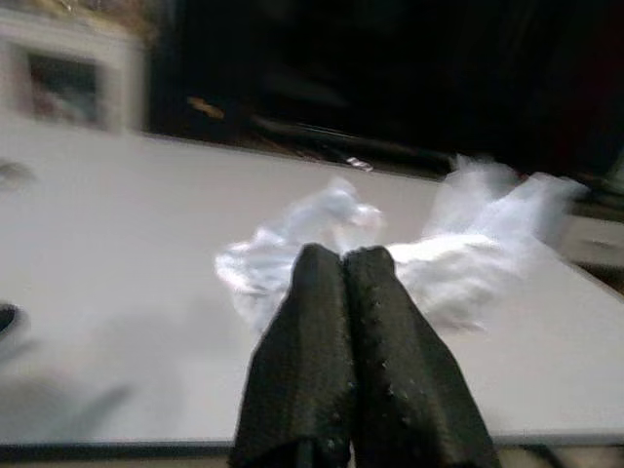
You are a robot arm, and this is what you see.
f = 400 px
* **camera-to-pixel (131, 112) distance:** 35 inches
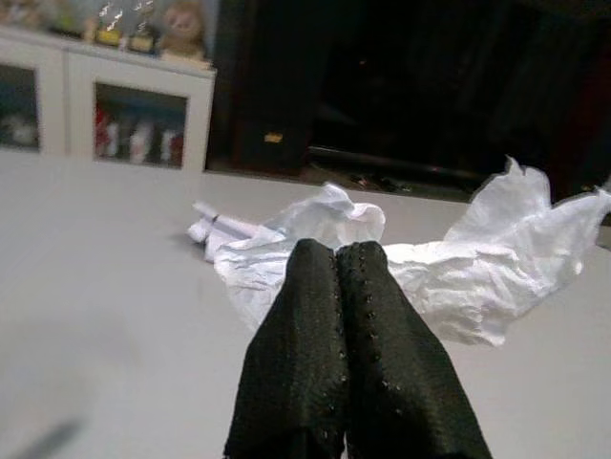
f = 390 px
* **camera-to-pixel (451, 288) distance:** 5 inches
